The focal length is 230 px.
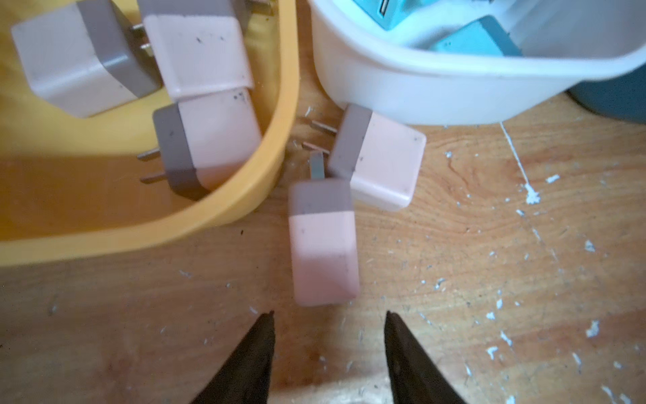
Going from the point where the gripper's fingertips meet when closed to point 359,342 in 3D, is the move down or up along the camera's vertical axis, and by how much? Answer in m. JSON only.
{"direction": "down", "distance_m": 0.021}

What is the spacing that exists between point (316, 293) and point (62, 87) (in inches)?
5.74

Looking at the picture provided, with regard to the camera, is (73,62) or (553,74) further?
(73,62)

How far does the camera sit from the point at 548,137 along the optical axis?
0.504ft

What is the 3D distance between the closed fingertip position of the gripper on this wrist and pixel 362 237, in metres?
0.049

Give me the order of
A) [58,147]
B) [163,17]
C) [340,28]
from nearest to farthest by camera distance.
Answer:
[340,28] → [163,17] → [58,147]

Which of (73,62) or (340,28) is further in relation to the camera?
(73,62)

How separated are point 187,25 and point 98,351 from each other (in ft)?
0.491

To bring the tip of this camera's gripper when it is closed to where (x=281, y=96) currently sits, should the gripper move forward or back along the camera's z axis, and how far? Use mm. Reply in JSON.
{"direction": "back", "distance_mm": 26}

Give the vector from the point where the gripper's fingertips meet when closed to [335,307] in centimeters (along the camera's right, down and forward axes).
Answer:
(0.5, 0.5, 2.5)

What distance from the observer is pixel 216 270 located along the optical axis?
0.391 feet

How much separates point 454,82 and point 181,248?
0.148m

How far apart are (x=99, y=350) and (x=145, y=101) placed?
123mm

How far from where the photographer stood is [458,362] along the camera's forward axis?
11.9cm

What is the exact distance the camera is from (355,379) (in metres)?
0.113

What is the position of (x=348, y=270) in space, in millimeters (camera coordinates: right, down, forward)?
(8, 27, 86)

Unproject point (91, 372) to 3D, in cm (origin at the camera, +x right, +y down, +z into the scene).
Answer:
(-10.9, 7.7, 10.5)

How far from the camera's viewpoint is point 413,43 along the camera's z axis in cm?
15.6

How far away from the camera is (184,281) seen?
0.117 metres

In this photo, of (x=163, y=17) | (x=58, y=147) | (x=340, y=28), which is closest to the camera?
(x=340, y=28)

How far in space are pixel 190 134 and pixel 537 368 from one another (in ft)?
0.685

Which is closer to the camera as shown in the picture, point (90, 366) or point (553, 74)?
point (553, 74)

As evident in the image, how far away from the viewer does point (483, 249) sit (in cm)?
13.3

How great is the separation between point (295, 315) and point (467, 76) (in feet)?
0.414

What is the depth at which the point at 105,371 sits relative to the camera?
0.106 m

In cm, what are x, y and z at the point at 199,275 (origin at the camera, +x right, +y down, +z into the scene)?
(-6.6, 3.9, 11.8)

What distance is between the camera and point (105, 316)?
0.362ft
